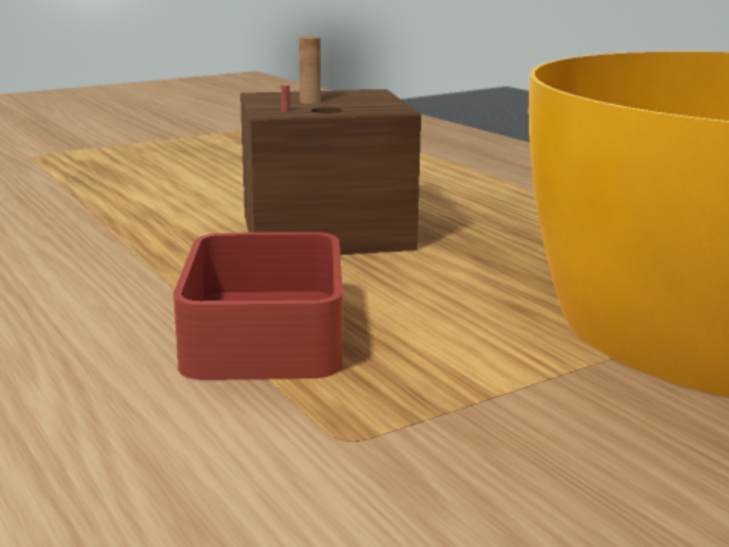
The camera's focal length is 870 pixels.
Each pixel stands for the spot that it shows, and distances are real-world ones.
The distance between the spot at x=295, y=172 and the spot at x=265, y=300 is 2.8 inches.
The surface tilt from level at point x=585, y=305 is 73°.
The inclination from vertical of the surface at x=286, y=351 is 0°.
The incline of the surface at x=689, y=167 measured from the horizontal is 85°.
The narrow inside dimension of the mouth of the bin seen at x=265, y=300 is 2.1 inches.
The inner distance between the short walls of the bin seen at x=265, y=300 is 2.8 inches.
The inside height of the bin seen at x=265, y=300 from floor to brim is 1.0 inches.
